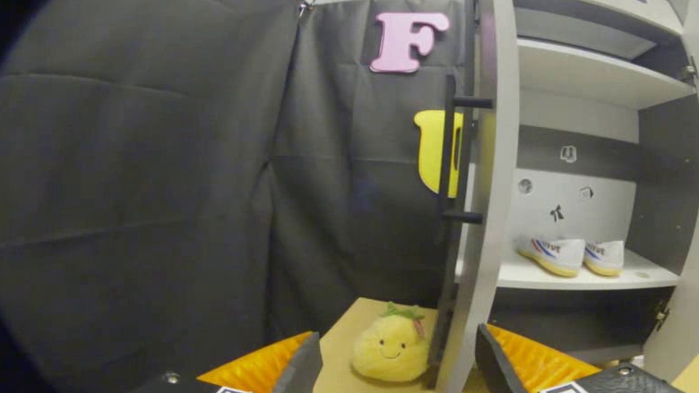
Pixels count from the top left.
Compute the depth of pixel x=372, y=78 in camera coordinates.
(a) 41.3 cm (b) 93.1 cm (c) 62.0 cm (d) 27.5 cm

b

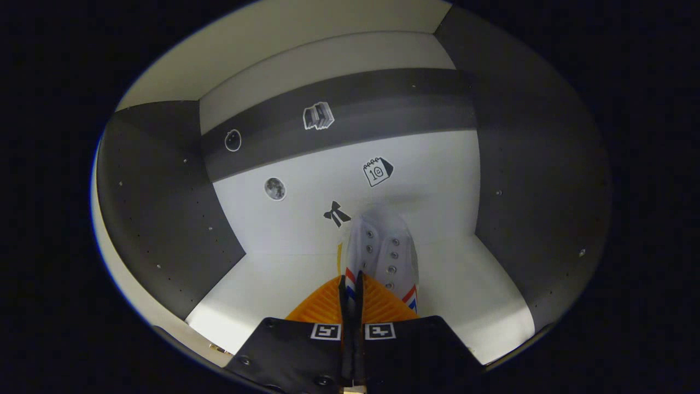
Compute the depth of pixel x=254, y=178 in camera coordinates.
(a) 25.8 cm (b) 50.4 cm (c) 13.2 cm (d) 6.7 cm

a

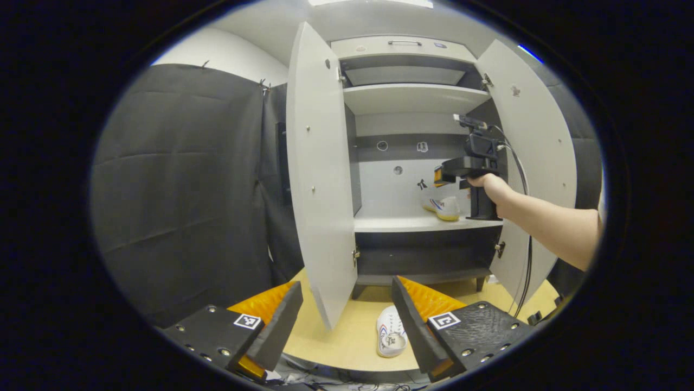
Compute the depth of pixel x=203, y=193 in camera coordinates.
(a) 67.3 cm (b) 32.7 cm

a

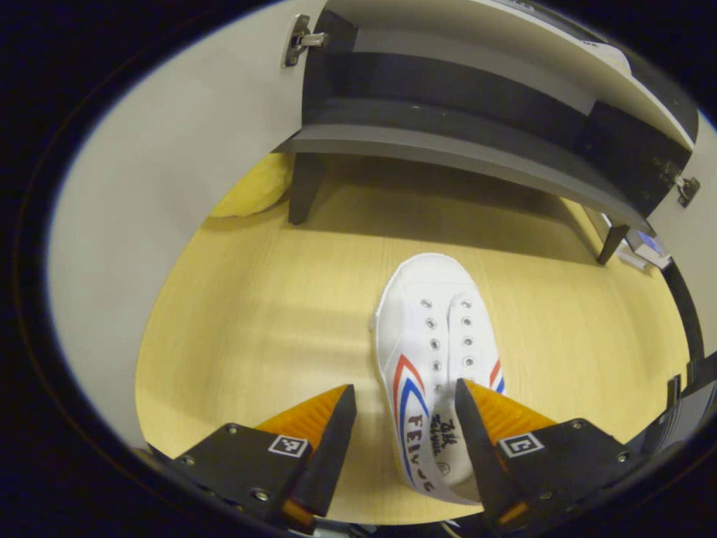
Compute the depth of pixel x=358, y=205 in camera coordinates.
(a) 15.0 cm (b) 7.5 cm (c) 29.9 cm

c

